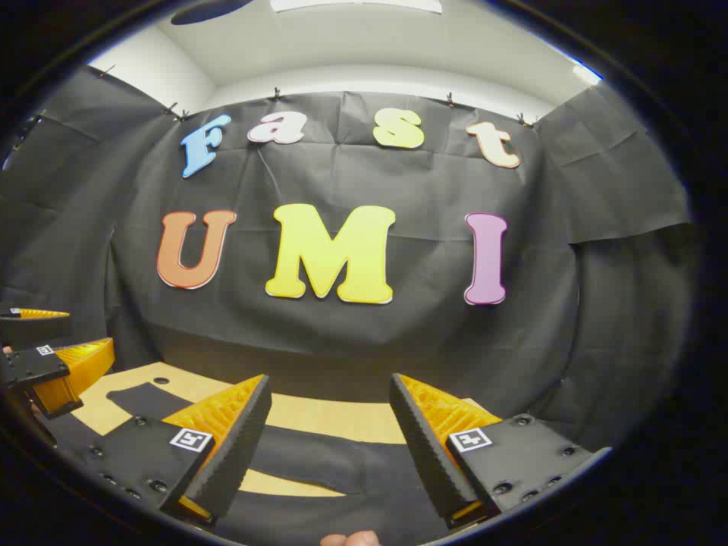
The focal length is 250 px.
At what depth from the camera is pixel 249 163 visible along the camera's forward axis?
0.608 meters

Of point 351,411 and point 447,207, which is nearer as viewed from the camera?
point 351,411

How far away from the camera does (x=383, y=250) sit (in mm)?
580

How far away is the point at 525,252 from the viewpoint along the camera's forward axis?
2.011 ft

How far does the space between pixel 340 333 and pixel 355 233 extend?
0.273m

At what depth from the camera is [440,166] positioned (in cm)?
66.2

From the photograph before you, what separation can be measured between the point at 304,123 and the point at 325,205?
39.9 centimetres

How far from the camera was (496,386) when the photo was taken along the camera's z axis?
0.573 m

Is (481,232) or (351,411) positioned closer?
(351,411)

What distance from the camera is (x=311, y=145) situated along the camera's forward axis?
0.639m

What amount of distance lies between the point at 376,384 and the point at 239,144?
930 millimetres

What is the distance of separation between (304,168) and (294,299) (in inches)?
16.30

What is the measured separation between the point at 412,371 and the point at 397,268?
0.298 metres

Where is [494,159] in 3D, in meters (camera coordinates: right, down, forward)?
(0.464, -0.437, 0.662)

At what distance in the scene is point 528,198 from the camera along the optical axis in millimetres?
628

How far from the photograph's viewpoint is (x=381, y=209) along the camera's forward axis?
0.603m

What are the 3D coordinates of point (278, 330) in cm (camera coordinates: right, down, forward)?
(-20.1, 15.5, 53.4)

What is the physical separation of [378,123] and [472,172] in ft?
1.174

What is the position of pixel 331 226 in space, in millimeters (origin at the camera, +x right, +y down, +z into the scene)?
(-79, -131, 583)

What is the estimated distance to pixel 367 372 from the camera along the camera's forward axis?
553 millimetres

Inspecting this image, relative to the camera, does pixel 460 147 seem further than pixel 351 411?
Yes
